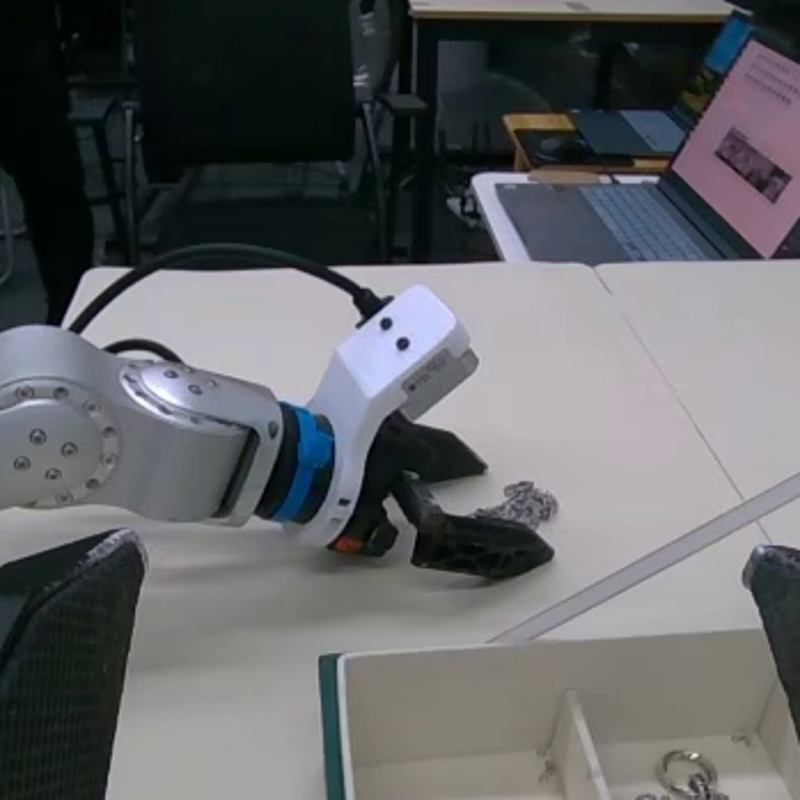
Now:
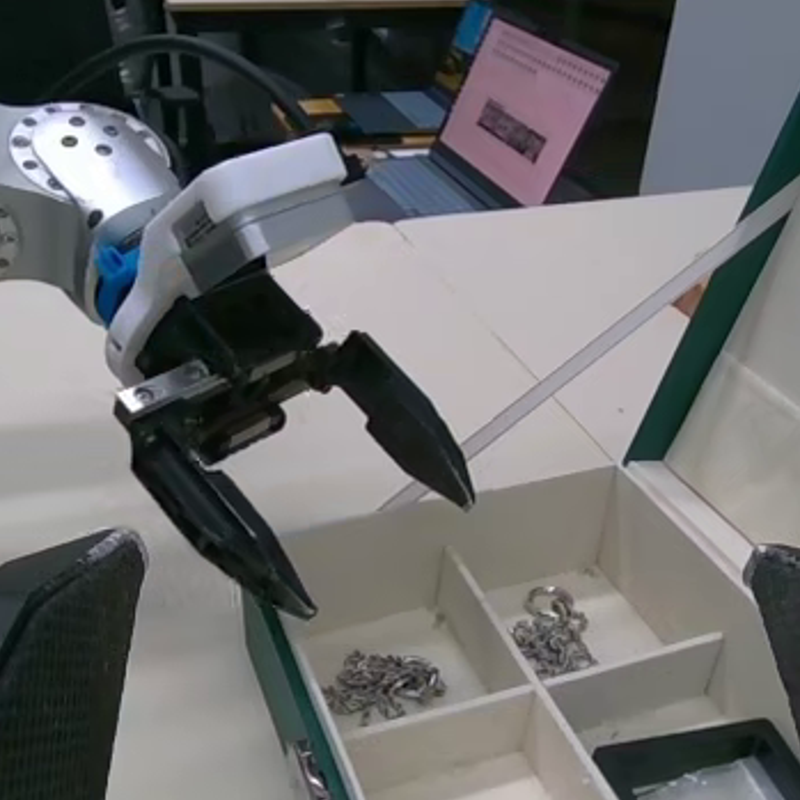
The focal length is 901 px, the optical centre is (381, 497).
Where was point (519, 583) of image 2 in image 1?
[654, 740]
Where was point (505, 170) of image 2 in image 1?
[739, 209]
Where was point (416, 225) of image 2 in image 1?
[620, 272]
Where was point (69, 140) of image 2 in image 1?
moved
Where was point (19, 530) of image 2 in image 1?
hidden
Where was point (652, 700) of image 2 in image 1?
out of view
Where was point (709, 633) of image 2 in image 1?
out of view
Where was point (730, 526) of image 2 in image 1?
out of view
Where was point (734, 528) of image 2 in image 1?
out of view
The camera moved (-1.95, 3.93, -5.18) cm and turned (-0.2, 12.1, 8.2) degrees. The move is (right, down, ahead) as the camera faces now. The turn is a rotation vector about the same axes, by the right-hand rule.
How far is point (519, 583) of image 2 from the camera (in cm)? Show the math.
In image 1: (654, 740)
Lens distortion: small
Without the rotation = (654, 740) rotated by (0.2, -12.1, -8.2) degrees = (486, 700)
Shift in y = 700 - 583 = 117 px
Pixels from centre = 700 - 497 = 203 px
Depth = (focal length * move down - pixels from centre * move ahead) / shift = (901 * 3.93 - 203 * (-5.18)) / 117 = (3540.93 - (-1051.54)) / 117 = 4592.47 / 117 = 39.3 cm
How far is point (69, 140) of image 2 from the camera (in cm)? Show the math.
In image 1: it moved, so can't triangulate
Depth ~ 30.0 cm
